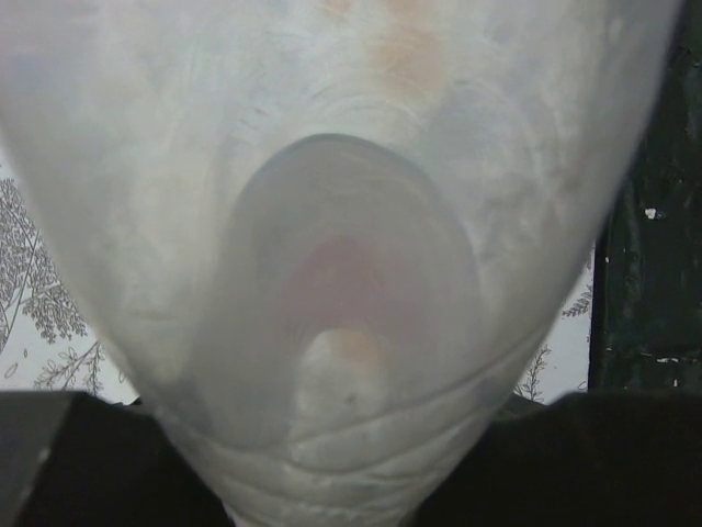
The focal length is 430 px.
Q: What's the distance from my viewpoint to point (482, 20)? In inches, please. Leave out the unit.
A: 9
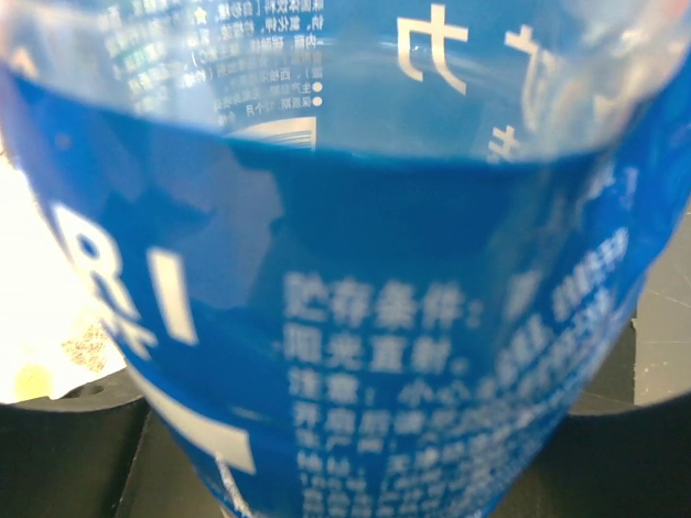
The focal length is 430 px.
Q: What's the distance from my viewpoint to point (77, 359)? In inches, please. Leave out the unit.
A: 13
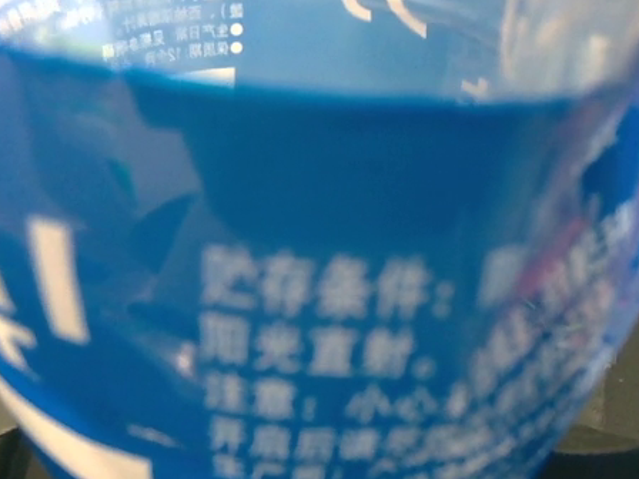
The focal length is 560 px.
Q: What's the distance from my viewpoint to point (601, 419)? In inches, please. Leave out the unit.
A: 12
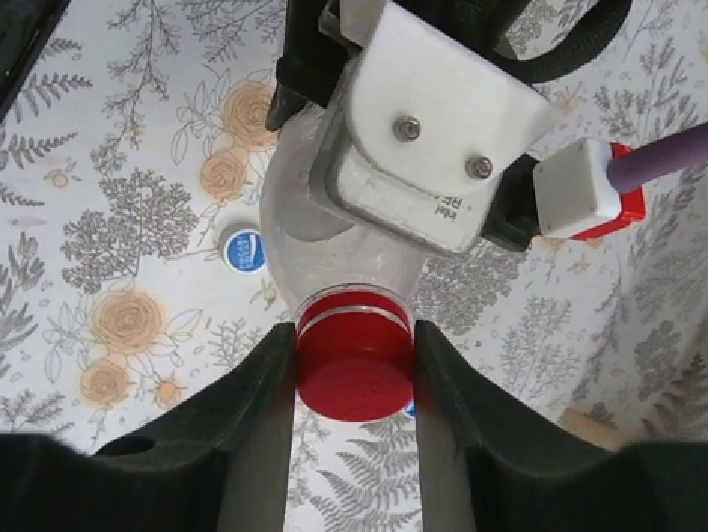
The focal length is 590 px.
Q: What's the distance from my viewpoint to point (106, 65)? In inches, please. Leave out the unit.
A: 13
